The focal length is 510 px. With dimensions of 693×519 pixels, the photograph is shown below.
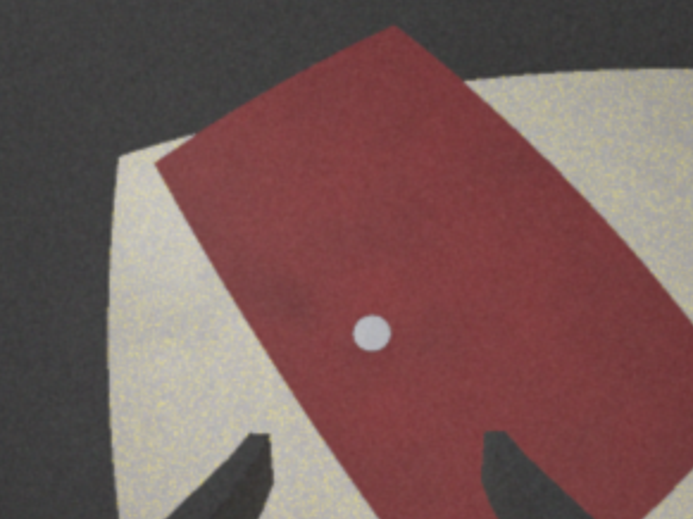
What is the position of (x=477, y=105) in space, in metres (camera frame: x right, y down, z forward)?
(0.115, -0.139, 0.429)

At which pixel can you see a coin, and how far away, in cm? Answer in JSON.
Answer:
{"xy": [372, 334], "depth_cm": 35.1}

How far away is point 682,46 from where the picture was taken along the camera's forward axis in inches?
55.97

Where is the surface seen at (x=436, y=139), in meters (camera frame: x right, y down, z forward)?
(0.076, -0.103, 0.418)

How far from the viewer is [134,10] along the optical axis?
181.0cm

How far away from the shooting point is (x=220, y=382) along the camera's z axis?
0.353 meters

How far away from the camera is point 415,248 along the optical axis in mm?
377

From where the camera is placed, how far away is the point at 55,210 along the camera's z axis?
1.410 metres

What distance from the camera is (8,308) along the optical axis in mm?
1289

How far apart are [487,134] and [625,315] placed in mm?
189

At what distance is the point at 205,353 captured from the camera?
0.364 m

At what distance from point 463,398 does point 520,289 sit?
92 millimetres

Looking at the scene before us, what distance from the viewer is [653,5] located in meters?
1.522
